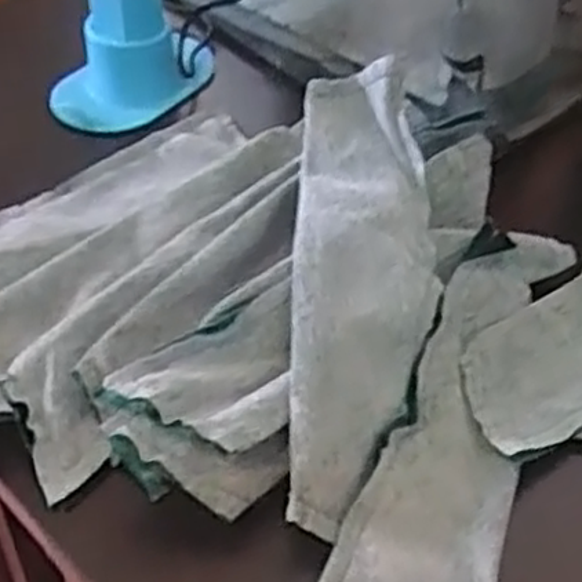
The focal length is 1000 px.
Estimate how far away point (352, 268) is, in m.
0.338
